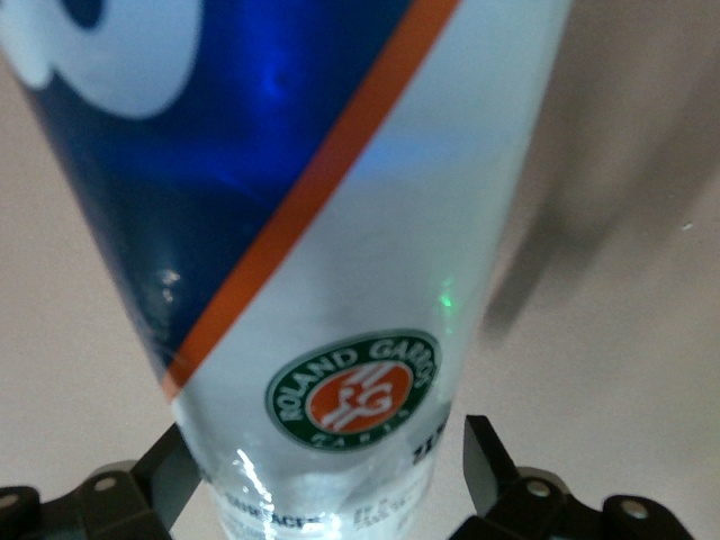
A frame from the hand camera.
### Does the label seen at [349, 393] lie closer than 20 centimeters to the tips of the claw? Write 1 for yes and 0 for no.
1

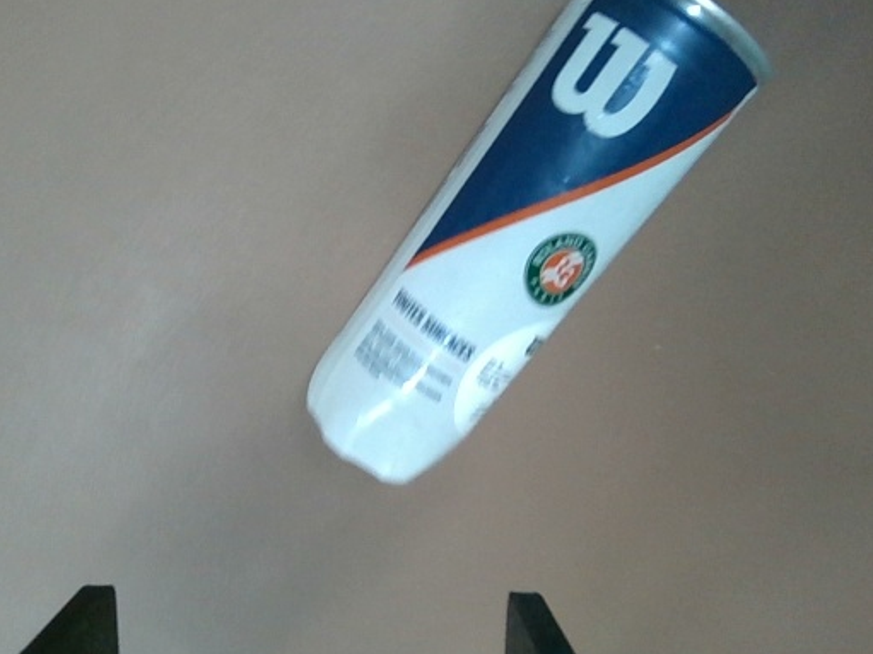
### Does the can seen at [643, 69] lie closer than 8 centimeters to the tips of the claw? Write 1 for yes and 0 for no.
0

